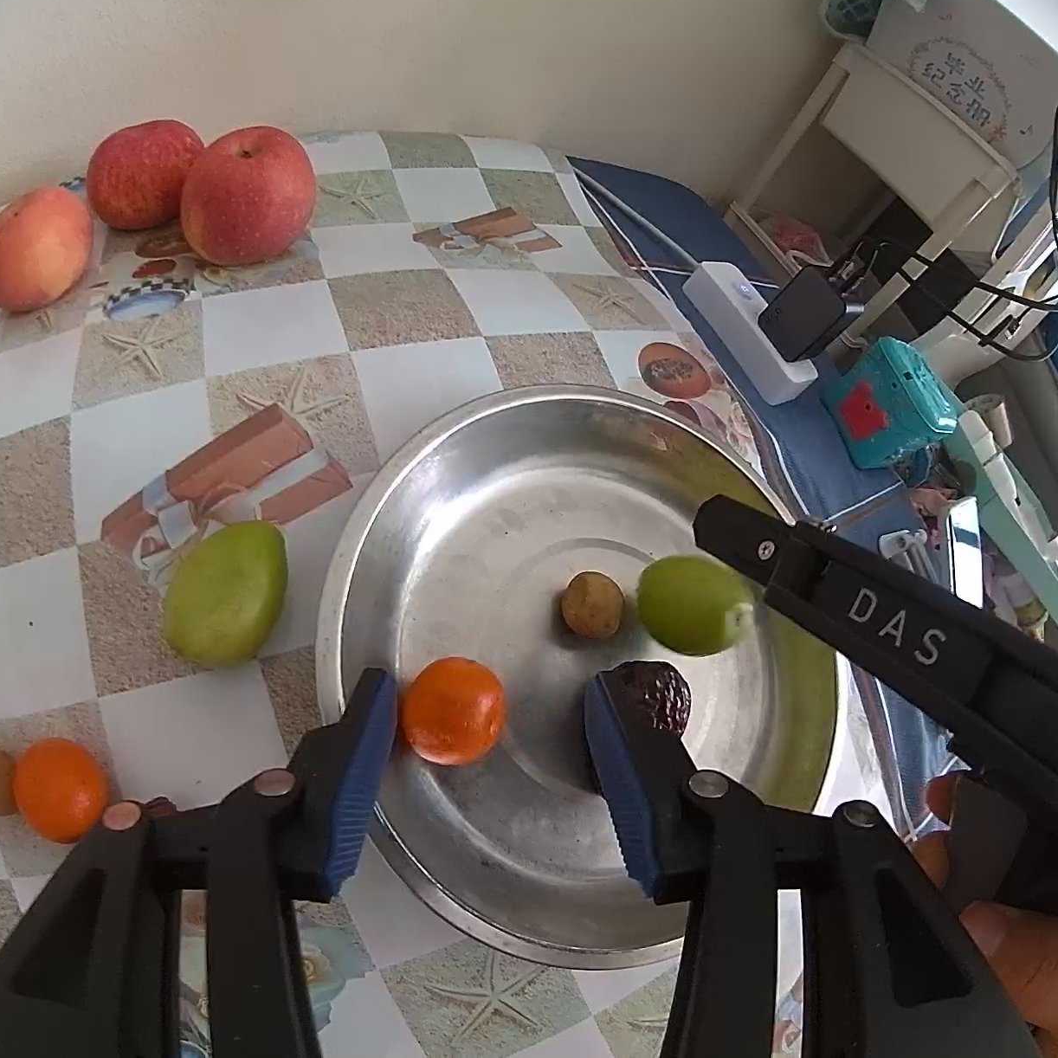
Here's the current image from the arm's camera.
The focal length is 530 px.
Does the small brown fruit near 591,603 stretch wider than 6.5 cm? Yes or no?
No
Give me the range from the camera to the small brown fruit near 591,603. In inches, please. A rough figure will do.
8 in
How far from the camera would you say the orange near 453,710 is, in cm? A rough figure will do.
16 cm
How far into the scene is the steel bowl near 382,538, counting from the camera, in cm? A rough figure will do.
18 cm
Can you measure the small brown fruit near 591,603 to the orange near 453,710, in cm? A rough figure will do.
7 cm
